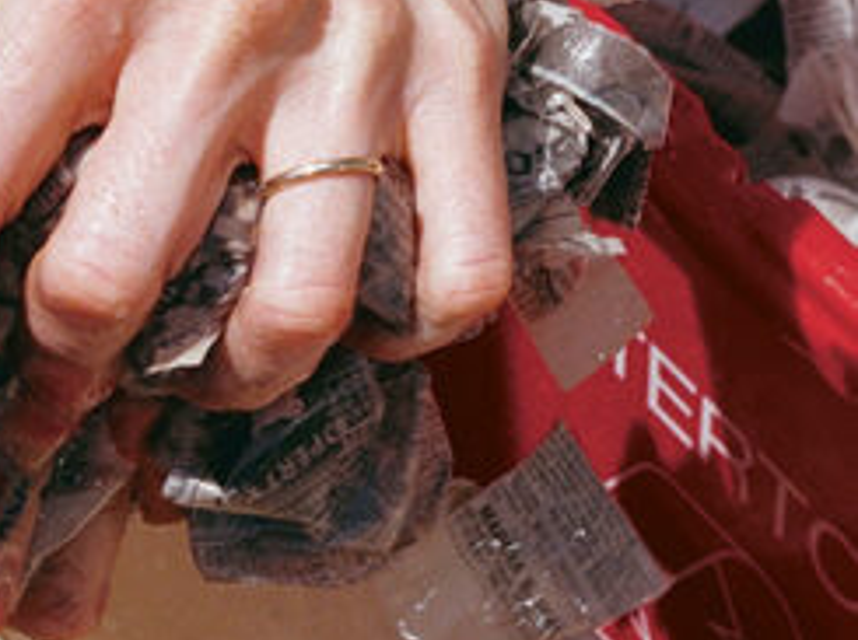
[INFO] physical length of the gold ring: 2.1 centimetres
